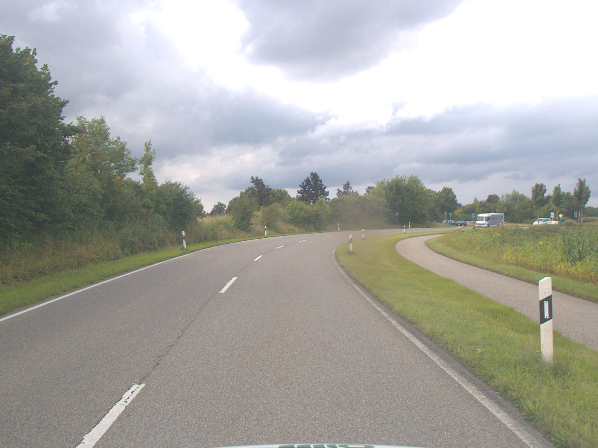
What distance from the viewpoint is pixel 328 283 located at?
16.5 metres

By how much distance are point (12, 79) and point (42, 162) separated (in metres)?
3.43

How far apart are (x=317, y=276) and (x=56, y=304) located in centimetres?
896

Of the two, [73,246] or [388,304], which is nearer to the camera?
[388,304]

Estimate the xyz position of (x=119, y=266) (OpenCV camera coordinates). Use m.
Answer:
(-6.34, 1.42, 21.26)

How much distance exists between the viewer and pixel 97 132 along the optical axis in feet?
101

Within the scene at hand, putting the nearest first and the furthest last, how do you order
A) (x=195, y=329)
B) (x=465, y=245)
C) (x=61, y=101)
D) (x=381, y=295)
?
(x=195, y=329), (x=381, y=295), (x=61, y=101), (x=465, y=245)

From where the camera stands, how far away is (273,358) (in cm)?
705

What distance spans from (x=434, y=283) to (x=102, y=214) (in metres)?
19.4

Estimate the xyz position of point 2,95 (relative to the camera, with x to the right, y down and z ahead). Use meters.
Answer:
(-8.79, -3.65, 17.81)

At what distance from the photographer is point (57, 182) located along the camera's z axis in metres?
21.3

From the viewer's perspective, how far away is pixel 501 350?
7396 millimetres

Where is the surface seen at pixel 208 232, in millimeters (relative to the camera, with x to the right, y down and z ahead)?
(-6715, 625, 44772)

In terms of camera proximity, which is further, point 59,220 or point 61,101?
point 59,220

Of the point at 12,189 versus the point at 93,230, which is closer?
the point at 12,189

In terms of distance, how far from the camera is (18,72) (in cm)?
1745

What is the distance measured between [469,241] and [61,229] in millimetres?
24222

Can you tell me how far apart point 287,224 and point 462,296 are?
59.3 meters

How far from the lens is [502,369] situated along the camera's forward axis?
6.21m

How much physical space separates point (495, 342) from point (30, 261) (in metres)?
15.6

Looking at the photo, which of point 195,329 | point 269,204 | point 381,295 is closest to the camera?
point 195,329

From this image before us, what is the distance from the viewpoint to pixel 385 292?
13.3 m

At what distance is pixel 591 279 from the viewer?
18.8 meters
